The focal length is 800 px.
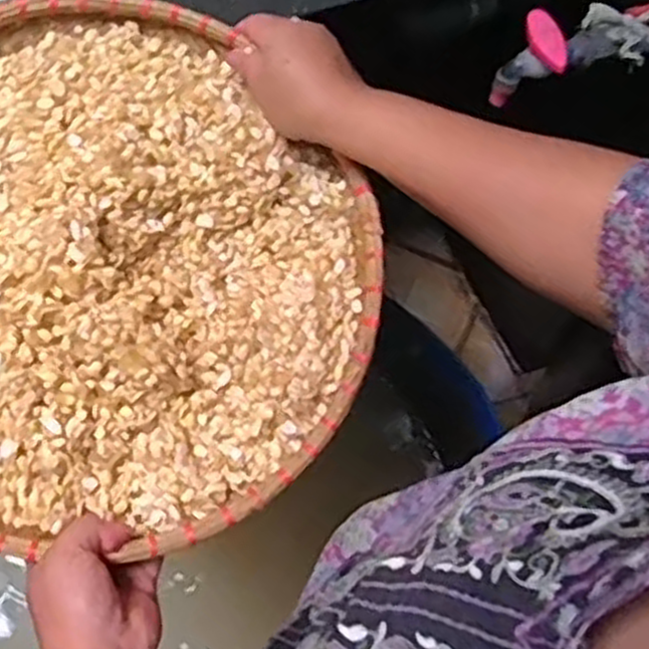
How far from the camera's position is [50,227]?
47.9 cm

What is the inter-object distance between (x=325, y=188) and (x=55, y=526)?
0.281 metres

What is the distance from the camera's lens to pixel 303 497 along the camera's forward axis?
1.092 metres

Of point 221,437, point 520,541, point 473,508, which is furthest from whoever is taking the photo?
point 221,437

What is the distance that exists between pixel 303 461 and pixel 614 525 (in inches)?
10.27

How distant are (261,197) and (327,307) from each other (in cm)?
9.3

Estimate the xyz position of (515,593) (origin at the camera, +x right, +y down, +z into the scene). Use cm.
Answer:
(5.5, 7.7, 24.9)

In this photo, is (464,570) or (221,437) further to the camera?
(221,437)

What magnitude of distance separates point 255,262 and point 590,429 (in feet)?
0.958

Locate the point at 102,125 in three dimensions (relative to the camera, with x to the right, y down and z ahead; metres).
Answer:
(-0.149, -0.134, 0.519)

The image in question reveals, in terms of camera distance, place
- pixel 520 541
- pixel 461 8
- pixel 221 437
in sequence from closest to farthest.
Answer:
pixel 520 541 < pixel 221 437 < pixel 461 8

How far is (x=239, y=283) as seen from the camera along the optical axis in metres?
0.551

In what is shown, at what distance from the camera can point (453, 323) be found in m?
1.419

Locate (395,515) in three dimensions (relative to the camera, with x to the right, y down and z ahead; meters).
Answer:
(0.039, 0.108, 0.474)

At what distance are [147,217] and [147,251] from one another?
1.11 inches

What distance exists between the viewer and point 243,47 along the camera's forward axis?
0.528m

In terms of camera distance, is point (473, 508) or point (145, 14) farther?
point (145, 14)

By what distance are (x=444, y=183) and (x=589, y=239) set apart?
8.4cm

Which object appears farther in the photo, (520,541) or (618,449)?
(618,449)

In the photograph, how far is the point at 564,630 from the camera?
9.03 inches

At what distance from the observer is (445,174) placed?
18.02 inches

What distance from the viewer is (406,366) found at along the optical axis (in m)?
0.889

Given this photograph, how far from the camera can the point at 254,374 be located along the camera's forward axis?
0.503 metres
